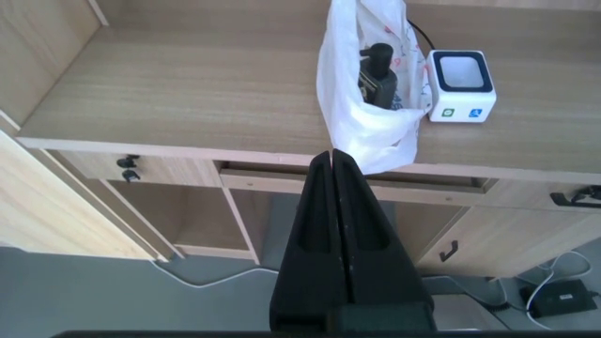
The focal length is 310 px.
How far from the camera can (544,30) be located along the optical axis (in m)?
0.682

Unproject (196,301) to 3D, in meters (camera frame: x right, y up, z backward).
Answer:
(-0.342, -0.436, -1.038)

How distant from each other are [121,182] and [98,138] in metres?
0.252

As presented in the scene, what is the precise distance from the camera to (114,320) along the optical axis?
1.006 meters

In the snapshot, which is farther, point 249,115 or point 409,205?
point 409,205

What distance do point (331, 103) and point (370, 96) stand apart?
6.3 centimetres

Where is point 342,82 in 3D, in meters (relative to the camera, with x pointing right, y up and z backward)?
(0.058, 0.118, -0.402)

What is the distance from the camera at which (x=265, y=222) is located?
110.7 centimetres

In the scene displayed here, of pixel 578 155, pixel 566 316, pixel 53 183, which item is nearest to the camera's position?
pixel 578 155

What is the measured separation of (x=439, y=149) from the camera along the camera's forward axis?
0.495 m

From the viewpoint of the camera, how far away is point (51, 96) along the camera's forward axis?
1.859ft

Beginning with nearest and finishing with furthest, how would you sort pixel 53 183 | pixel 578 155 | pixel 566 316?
pixel 578 155 → pixel 53 183 → pixel 566 316

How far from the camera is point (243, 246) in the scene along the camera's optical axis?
1.024 metres

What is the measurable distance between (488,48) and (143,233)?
3.299 feet

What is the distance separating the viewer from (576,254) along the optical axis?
1096mm

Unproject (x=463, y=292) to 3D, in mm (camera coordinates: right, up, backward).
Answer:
(566, -409, -1045)

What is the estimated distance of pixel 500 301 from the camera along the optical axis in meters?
1.027

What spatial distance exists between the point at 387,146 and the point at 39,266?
1.312 m

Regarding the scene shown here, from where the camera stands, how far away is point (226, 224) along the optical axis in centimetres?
106.6

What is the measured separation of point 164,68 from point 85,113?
0.164 meters

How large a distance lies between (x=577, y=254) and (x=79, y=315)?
68.51 inches

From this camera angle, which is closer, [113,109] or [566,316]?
[113,109]

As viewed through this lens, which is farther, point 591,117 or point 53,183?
point 53,183
